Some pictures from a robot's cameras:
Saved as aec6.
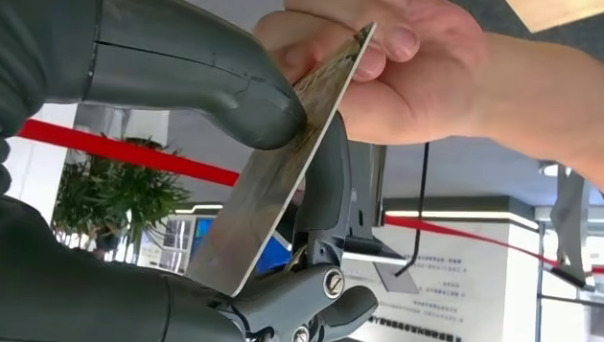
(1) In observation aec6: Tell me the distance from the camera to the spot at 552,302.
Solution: It's roughly 13.7 feet from the lens.
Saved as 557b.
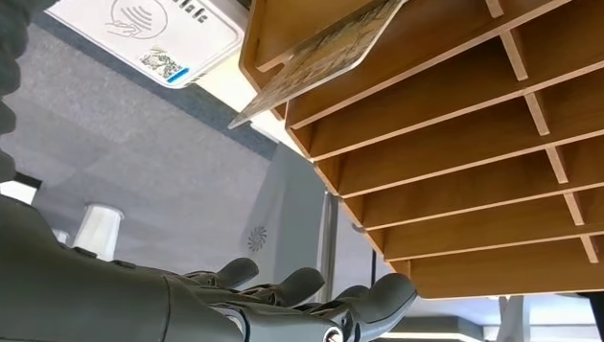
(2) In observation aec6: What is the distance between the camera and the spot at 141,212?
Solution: It's about 9.3 feet away.
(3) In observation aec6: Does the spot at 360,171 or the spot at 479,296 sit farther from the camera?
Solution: It would be the spot at 479,296.
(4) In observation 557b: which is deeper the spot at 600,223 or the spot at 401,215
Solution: The spot at 401,215 lies farther out.
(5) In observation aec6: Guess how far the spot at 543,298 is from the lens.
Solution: About 13.8 feet from the camera.
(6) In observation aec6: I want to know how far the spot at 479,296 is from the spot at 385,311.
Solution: Just about 3.3 feet.
